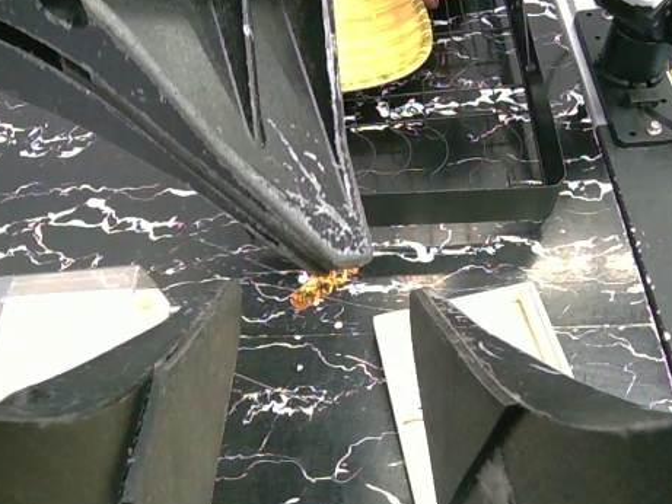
What depth would a depth sensor at the camera report for the spot at pixel [461, 289]?
A. 0.317 m
B. 0.202 m
C. 0.497 m
C. 0.497 m
Any idea how far the spot at pixel [595, 452] is from the spot at pixel [153, 152]?
A. 0.228 m
B. 0.049 m
C. 0.494 m
D. 0.106 m
D. 0.106 m
I'd like to know which is nearer the camera: the spot at pixel [595, 452] or the spot at pixel [387, 181].
A. the spot at pixel [595, 452]
B. the spot at pixel [387, 181]
A. the spot at pixel [595, 452]
depth from camera for the spot at pixel [153, 152]
A. 0.219 m
B. 0.125 m
B. 0.125 m
From this vantage point, how far off is the spot at pixel [336, 6]?
A. 0.379 m
B. 0.129 m
C. 0.221 m
D. 0.650 m
D. 0.650 m
Is the spot at pixel [404, 462] at less than 0.31 m from the camera?
A. No
B. Yes
A. No
